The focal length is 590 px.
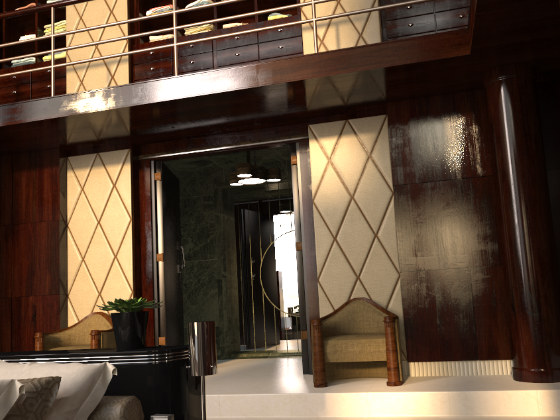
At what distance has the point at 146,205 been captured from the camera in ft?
16.0

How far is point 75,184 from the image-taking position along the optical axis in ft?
16.2

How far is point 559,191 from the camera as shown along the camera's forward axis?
152 inches

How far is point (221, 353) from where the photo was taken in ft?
19.9

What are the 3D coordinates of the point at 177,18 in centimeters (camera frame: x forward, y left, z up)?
(505, 87, 163)

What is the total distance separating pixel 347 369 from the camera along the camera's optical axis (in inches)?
158

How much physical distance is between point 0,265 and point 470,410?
3.85 m

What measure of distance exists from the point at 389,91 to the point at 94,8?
2757 mm

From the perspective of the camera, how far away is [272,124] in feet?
15.1

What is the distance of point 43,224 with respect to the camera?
15.9ft

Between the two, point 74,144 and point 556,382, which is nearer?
point 556,382

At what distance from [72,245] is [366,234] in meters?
2.42

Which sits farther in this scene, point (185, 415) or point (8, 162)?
point (8, 162)

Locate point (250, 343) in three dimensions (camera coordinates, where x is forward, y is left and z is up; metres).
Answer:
(6.31, 0.32, -1.44)

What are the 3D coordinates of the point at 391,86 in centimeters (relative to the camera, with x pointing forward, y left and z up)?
(393, -74, 82)

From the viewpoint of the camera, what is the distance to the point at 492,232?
3928mm

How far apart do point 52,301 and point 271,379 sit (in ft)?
6.30

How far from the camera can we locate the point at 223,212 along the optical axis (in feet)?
21.1

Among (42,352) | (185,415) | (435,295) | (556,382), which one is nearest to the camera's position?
(185,415)

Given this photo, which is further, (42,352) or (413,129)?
(413,129)

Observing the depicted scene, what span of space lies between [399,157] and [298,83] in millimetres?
923

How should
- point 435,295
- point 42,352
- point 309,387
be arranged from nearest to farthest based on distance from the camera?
point 42,352 → point 309,387 → point 435,295

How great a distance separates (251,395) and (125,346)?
1.47 meters
